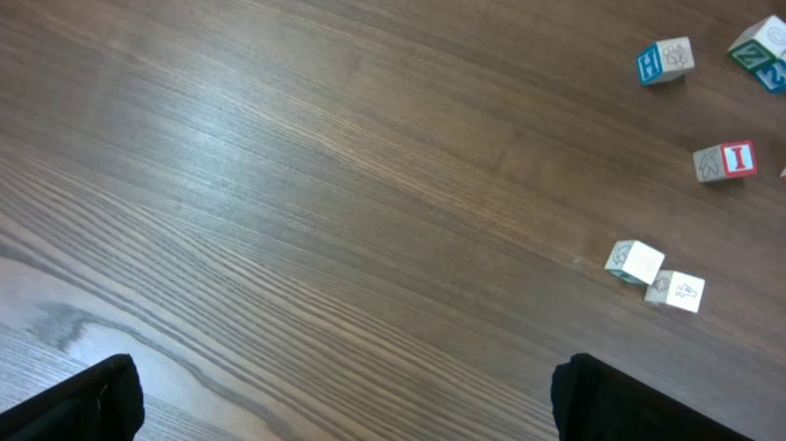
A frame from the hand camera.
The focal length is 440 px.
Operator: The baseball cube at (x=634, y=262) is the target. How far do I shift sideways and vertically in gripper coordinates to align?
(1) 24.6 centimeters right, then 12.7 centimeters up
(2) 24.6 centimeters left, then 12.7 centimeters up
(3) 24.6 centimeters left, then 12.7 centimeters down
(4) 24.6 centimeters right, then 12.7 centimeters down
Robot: 4
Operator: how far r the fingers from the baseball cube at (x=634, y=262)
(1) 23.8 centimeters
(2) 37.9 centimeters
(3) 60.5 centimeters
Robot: 2
